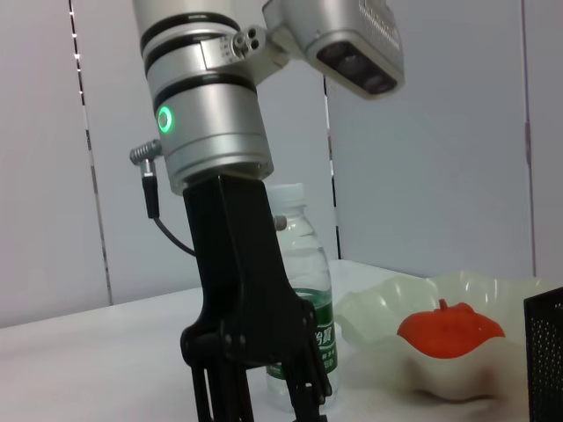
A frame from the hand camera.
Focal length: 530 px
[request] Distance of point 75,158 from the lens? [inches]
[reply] 31.5 inches or so.
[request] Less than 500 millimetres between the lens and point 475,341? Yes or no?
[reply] yes
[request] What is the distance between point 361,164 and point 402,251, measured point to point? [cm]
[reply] I'd say 16.4 centimetres.
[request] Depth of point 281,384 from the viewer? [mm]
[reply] It's roughly 414 millimetres from the lens.
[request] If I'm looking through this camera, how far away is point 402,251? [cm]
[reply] 83.5 centimetres, roughly.
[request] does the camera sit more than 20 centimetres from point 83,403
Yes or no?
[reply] yes
